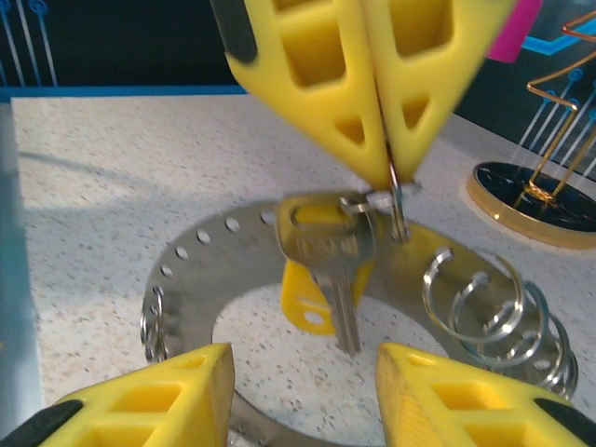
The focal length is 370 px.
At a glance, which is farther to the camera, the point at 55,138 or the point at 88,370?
the point at 55,138

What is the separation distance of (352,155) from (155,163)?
1.101ft

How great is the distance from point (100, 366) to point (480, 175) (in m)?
0.43

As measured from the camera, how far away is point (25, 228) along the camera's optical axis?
0.26 meters

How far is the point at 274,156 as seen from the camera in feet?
1.39

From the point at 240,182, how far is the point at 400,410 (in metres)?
0.31

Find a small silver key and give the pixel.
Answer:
(332, 262)

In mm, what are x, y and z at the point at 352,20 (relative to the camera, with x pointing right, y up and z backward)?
(9, 35, -60)

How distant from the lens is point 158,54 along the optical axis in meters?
0.55

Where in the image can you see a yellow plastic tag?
(309,300)

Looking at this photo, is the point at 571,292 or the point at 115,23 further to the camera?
the point at 115,23

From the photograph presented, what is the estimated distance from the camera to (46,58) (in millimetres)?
478

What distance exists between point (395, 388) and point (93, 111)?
0.48 m

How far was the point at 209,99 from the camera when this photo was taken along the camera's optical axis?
1.769 ft

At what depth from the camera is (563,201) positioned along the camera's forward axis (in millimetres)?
417

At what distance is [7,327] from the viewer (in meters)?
0.20

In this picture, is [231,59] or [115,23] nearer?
[231,59]

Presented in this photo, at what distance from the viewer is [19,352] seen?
191 mm

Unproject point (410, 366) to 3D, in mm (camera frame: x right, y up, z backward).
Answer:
(23, -29, -76)
